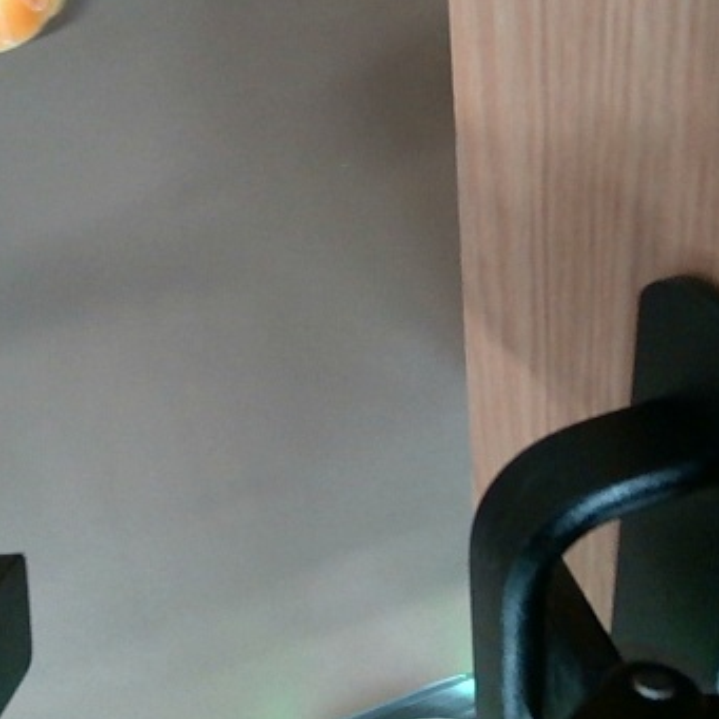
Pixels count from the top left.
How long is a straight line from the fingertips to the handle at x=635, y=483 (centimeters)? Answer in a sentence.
I estimate 7.5 cm.
